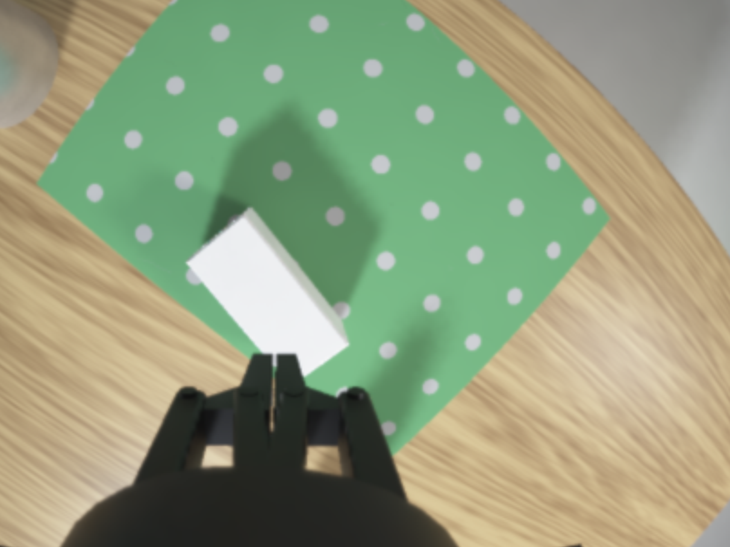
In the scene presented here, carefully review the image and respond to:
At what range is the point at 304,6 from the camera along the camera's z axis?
0.892 ft

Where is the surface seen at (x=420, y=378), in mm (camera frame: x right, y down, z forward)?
(40, 74, 337)

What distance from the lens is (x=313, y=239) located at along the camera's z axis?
0.999 ft

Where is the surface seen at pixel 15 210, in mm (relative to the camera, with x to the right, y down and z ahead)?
(-238, -48, 268)

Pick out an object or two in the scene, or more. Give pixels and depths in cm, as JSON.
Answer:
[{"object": "block", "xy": [268, 293], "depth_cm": 26.0}]

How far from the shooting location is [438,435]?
0.351m

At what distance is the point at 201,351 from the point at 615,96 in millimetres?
1114

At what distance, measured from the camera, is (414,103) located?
296 millimetres

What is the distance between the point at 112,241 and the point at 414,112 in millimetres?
213

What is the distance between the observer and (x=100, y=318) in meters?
0.294

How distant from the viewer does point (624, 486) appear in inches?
15.74

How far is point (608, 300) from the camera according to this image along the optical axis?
1.143 ft

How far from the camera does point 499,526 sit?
0.384 metres
